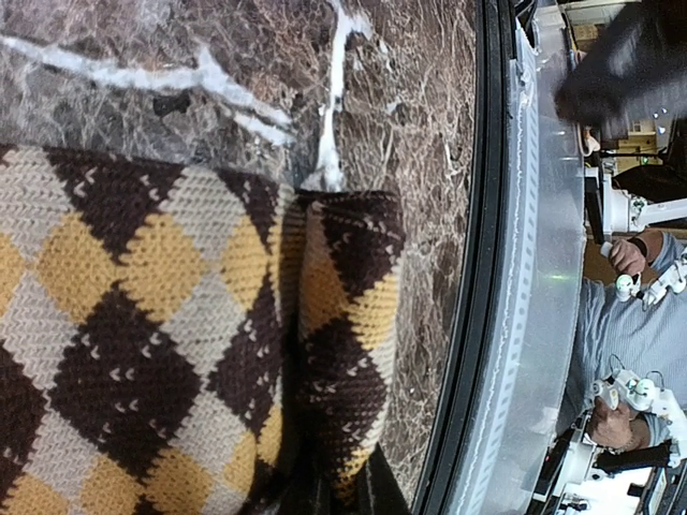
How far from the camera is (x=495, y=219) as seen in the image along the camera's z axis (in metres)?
0.198

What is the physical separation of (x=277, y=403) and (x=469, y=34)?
0.680 feet

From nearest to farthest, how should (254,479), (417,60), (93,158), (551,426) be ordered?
(93,158)
(254,479)
(417,60)
(551,426)

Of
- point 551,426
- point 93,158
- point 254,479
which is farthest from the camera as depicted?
point 551,426

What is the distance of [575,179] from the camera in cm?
46.0

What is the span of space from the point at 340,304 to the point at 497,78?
203 mm

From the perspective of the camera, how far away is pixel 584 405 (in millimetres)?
675

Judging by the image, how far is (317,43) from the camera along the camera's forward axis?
0.094 meters

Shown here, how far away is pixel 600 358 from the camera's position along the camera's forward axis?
672mm

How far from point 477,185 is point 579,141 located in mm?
481

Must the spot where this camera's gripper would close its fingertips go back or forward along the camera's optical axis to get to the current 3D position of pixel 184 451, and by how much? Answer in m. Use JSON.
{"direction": "back", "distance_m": 0.037}

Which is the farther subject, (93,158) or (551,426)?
(551,426)

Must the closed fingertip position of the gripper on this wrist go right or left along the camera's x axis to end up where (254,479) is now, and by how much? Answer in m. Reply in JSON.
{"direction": "left", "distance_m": 0.020}

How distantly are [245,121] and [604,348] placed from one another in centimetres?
90.2

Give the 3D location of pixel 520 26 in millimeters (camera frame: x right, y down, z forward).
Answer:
(166, -208, 256)

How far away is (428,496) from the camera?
16.9cm

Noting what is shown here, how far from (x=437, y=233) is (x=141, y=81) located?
0.398ft

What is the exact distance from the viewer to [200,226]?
5.5cm

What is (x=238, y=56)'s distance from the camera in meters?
0.077

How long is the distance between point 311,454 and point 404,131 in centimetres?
10.9

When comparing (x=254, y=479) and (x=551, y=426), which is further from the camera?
(x=551, y=426)

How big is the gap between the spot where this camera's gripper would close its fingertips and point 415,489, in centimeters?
9.7

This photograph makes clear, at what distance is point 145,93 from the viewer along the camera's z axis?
0.062m

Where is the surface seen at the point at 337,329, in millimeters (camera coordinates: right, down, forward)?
(1, 16, 81)

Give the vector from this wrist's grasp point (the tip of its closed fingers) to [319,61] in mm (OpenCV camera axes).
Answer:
(-7, -111, 3)

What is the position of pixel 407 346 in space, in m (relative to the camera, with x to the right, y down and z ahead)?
(0.028, 0.033, 0.137)

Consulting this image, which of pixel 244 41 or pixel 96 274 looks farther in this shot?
pixel 244 41
